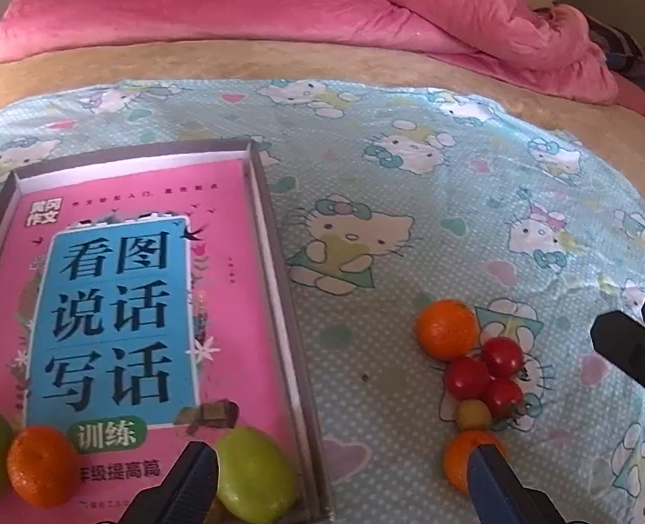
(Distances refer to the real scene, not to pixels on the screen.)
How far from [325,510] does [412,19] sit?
0.810 metres

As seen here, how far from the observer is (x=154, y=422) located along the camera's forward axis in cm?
20.3

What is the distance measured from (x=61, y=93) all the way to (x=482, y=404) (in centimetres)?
58.8

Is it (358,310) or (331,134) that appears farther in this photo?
(331,134)

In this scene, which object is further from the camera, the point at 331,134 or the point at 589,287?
the point at 331,134

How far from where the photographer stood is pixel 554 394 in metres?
0.268

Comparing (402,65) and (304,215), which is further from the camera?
(402,65)

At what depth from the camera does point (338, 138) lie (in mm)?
444

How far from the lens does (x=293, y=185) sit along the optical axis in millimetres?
369

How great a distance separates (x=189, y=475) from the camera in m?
0.090

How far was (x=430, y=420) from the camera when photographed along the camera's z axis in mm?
242

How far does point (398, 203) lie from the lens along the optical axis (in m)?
0.382

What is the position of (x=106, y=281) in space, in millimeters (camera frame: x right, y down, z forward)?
(-150, 8, 262)

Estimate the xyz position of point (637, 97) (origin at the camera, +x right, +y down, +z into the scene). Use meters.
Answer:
(1.105, -0.671, 1.101)

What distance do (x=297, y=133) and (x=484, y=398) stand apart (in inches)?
12.80

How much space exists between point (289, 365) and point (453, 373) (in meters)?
0.106

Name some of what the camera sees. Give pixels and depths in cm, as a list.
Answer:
- tray [311, 417]: 19.8 cm
- orange [41, 466]: 14.7 cm
- pink book [119, 310]: 24.7 cm

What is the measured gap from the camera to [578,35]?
27.98 inches
